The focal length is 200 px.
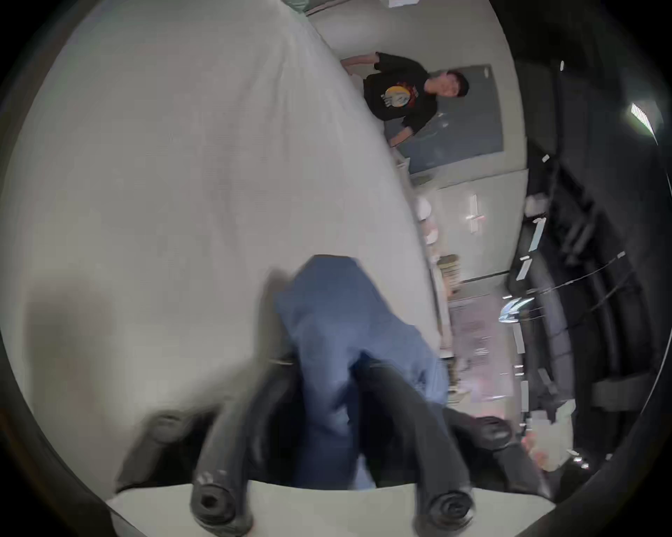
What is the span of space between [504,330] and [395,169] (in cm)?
675.2

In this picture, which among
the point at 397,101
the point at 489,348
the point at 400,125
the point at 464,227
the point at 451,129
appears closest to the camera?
the point at 397,101

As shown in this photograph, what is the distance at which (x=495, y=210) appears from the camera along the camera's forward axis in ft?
9.810

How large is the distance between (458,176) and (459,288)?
392.1 cm

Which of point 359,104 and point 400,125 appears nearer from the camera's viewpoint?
point 359,104

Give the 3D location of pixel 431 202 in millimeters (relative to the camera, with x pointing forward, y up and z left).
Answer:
(2951, 1087, -1568)

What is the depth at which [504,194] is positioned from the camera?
265.6cm

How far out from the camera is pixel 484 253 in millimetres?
4037

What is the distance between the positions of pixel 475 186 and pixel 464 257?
2.091m

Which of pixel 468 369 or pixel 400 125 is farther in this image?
pixel 468 369

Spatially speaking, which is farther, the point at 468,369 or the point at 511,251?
the point at 468,369

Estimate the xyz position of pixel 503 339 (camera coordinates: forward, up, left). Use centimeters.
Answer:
(461.9, -227.1, -532.3)

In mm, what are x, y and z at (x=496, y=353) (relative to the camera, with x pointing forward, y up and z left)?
(4630, -2735, -5110)

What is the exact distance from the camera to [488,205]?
2.943 m

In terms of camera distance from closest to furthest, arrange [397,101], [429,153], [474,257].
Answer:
[397,101] → [429,153] → [474,257]

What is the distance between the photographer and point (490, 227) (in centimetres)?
335.0

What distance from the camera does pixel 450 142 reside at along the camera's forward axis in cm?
220.6

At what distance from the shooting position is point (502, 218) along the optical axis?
121.90 inches

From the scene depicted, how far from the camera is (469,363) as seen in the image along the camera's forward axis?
521.3 centimetres

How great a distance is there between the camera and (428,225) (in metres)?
2.909

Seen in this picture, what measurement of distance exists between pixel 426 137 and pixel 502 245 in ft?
11.077

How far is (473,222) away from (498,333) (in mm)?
4175

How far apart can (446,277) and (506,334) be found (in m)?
3.186
